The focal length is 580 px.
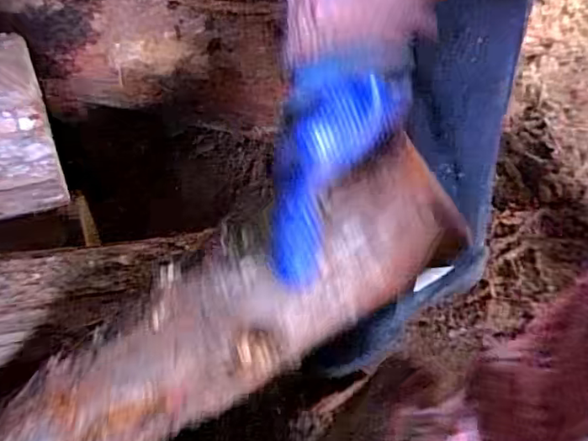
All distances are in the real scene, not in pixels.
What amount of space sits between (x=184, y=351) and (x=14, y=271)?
20.3 centimetres

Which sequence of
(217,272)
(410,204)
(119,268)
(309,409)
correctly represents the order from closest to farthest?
1. (410,204)
2. (217,272)
3. (119,268)
4. (309,409)

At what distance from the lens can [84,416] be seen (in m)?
0.328

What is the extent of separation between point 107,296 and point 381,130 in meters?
0.249

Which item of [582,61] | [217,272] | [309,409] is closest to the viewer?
[217,272]

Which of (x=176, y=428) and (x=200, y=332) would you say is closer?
(x=200, y=332)

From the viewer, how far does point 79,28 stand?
0.786m

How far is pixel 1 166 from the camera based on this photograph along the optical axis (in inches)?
18.85

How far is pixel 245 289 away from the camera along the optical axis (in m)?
0.304

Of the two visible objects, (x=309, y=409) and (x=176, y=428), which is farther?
(x=309, y=409)

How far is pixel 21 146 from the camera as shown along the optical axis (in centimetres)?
48.0

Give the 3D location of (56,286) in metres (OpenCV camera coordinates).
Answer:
(-0.182, 0.051, 0.436)

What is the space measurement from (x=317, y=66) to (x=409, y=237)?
100 millimetres

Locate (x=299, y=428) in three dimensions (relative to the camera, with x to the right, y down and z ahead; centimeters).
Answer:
(0.5, 18.9, 51.9)

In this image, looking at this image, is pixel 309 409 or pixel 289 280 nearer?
pixel 289 280

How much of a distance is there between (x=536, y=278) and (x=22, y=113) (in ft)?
1.753

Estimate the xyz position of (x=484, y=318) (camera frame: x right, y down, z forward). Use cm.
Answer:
(19.4, 10.1, 60.1)

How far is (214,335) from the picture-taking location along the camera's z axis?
0.302 meters

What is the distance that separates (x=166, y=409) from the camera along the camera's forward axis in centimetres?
32.0

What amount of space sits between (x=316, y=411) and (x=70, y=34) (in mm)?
590

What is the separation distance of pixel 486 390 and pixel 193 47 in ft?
1.977

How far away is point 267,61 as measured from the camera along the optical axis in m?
0.718

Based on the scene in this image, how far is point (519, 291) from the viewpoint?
0.630 m
